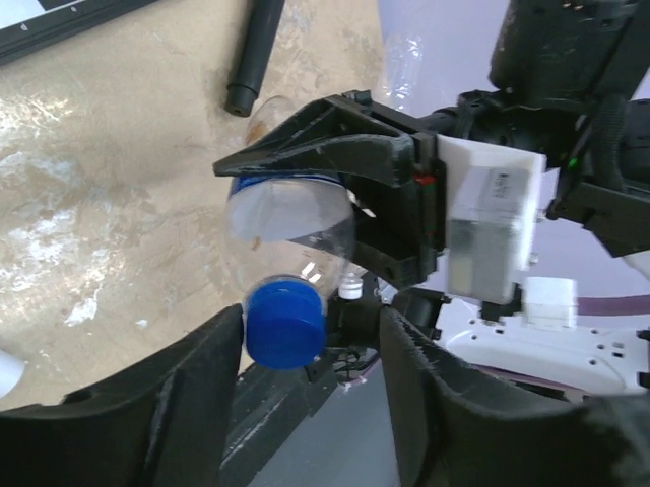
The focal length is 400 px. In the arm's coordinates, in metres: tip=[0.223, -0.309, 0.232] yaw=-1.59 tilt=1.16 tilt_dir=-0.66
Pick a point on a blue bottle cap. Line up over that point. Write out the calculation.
Blue bottle cap: at (285, 323)
Where the gripper would land: (309, 312)
Gap right in the image ≈ -0.015 m
Gap up in the image ≈ -0.001 m
Image right, in the arm's axes = (cos(yaw), sin(yaw)) = (cos(-1.59), sin(-1.59)) = (-0.019, -1.000)
Image up, in the arm's axes = (-sin(yaw), cos(yaw)) = (1.000, -0.019)
Move = gap right · image right + gap up · image up = -0.015 · (-0.019, -1.000) + (-0.001) · (1.000, -0.019) = (-0.001, 0.015) m
Goal = tip + move = (0.223, -0.309) + (-0.001, 0.015) = (0.222, -0.294) m
Distance to move = √((-0.001)² + 0.015²) = 0.015 m
Already lined up (within 0.02 m)? 0.015 < 0.02, so yes
